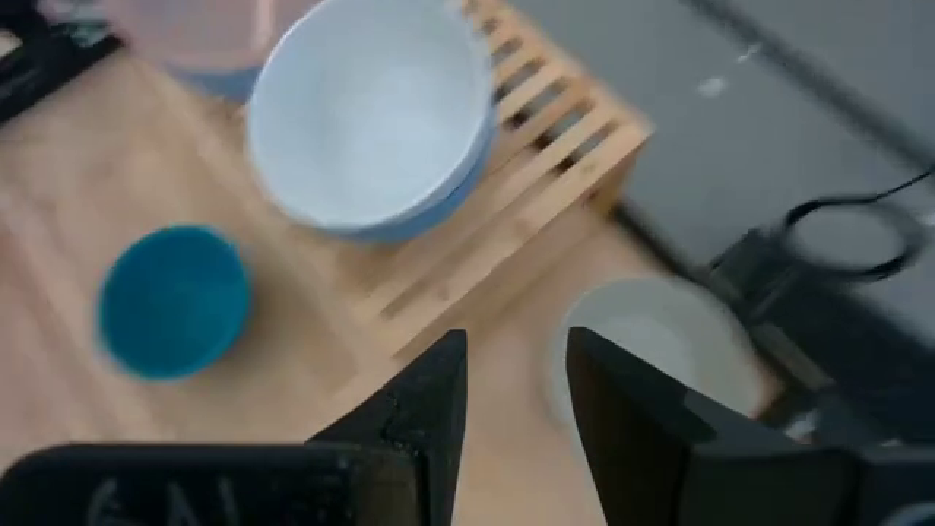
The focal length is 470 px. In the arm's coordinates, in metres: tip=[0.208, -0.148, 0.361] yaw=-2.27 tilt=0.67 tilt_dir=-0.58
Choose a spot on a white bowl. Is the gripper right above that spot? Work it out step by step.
White bowl: at (371, 97)
Where the gripper would land: (515, 398)
Error right in the image ≈ -0.091 m
Error up in the image ≈ 0.186 m
Image right, in the arm's axes = (cos(yaw), sin(yaw)) = (cos(-2.27), sin(-2.27)) = (-0.644, -0.765)
Image up, in the arm's axes = (-sin(yaw), cos(yaw)) = (0.765, -0.644)
Move = error right · image right + error up · image up = -0.091 · (-0.644, -0.765) + 0.186 · (0.765, -0.644) = (0.201, -0.050) m
Target = tip + move = (0.208, -0.148) + (0.201, -0.050) = (0.409, -0.198) m
Distance to move = √(0.201² + (-0.050)²) = 0.207 m
Lined up (within 0.02 m)? 0.207 ≥ 0.02, so no
